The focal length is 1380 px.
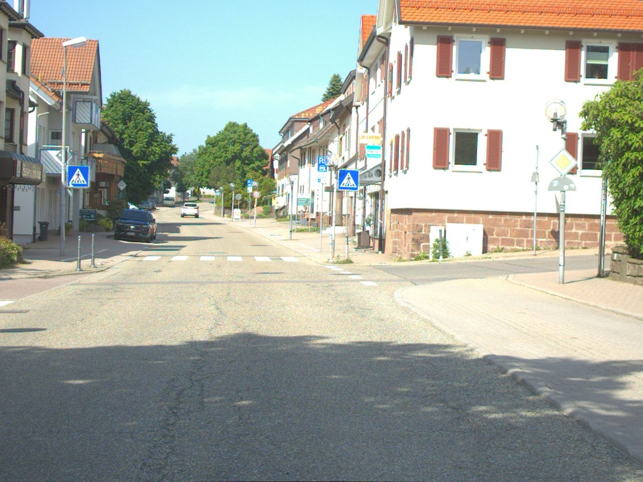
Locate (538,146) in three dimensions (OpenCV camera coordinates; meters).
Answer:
(6.79, -2.93, 43.13)

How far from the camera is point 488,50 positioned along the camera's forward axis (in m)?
47.4

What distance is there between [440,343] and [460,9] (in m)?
28.1

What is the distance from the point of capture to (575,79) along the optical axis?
43.1 metres

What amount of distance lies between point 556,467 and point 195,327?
33.2ft

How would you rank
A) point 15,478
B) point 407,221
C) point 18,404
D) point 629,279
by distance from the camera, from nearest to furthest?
point 15,478 < point 18,404 < point 629,279 < point 407,221

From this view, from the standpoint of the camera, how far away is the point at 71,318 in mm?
19463

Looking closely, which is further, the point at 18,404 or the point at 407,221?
the point at 407,221

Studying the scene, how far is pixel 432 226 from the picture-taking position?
4325cm

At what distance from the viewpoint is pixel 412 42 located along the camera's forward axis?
4776 cm

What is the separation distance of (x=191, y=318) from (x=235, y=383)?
7107 mm

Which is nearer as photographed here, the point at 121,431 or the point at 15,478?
the point at 15,478

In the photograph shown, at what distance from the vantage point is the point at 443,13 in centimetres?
4271

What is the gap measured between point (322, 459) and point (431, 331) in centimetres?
938

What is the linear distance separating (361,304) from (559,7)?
895 inches

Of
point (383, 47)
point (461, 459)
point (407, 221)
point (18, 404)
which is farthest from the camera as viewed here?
point (383, 47)

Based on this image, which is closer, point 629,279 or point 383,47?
point 629,279

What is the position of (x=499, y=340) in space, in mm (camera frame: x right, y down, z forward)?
(2153, 1193, 16705)

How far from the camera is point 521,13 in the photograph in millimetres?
42879

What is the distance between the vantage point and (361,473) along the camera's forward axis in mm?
8145

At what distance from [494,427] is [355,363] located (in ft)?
13.4

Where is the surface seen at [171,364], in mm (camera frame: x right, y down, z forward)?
(-1509, 1242, 13844)

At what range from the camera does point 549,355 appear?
50.3ft
